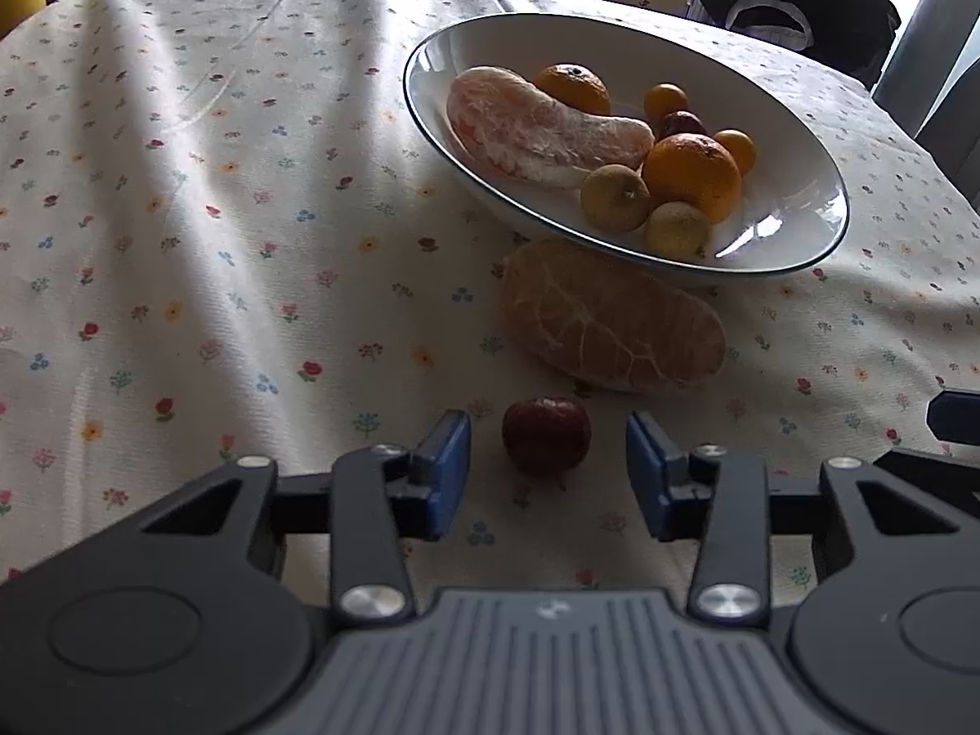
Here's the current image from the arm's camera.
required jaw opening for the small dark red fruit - 2.5 centimetres.
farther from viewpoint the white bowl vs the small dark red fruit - The white bowl.
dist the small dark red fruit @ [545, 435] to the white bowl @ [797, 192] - 18.8 centimetres.
